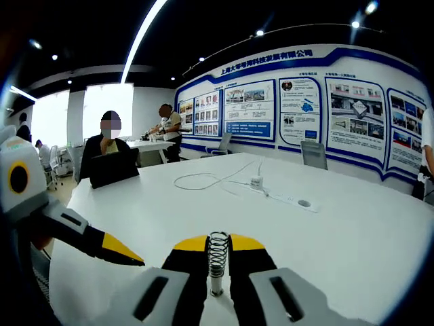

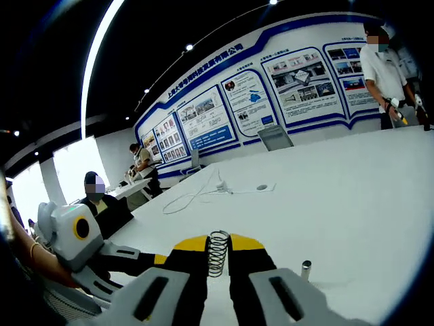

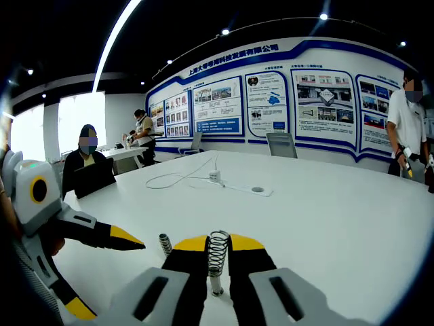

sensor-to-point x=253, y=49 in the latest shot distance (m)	1.73
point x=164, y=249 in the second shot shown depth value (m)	0.31
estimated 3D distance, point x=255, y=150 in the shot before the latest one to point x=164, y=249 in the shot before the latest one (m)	2.20
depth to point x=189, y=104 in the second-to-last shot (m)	2.66
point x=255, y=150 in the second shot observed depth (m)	2.31
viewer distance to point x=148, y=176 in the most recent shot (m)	0.63
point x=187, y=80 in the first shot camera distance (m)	3.71
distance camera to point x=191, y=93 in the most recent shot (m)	2.79
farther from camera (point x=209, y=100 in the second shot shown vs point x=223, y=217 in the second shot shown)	point x=209, y=100 in the second shot shown
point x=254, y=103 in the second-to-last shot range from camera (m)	2.00
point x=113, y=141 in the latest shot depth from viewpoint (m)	3.52
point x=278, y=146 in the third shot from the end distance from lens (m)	2.14
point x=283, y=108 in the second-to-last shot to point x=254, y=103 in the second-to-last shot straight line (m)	0.46
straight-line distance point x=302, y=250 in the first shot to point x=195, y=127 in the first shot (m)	3.82
